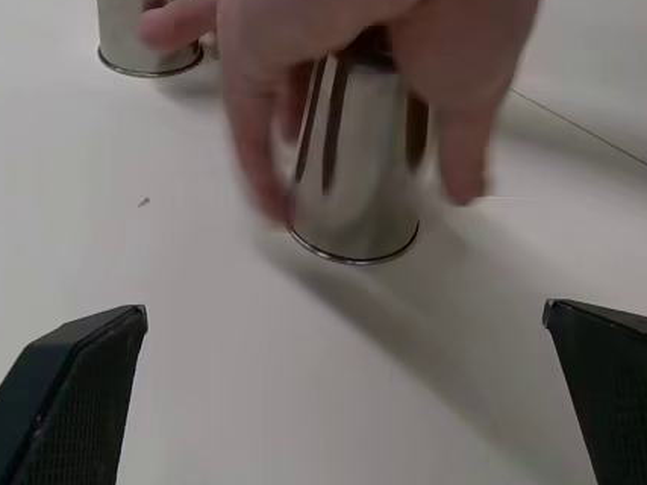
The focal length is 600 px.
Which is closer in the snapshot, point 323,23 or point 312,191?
point 323,23

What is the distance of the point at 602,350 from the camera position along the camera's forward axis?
0.088 metres

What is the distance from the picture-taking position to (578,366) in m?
0.095

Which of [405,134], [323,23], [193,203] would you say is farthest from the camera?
[193,203]

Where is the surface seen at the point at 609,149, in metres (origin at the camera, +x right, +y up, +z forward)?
(0.150, 0.049, 0.324)

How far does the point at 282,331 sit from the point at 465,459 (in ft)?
0.237

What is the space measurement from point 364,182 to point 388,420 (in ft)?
0.265

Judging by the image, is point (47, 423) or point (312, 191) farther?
point (312, 191)

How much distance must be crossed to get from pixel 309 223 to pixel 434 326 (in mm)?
60

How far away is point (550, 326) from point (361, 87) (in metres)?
0.105

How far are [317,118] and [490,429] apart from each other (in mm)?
114

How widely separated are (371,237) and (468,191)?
44 millimetres

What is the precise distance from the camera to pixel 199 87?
1.031 feet

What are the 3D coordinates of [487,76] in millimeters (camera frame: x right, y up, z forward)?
(41, 42, 155)

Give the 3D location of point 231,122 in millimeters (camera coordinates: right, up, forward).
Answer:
(-31, 40, 197)

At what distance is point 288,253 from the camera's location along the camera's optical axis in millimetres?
235

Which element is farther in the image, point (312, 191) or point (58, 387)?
point (312, 191)

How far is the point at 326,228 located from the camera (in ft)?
0.751

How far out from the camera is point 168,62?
31.9 cm

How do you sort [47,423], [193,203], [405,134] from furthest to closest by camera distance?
[193,203]
[405,134]
[47,423]

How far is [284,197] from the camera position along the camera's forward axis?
22.2 centimetres

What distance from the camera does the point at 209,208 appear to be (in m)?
0.247

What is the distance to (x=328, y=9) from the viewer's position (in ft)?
0.445
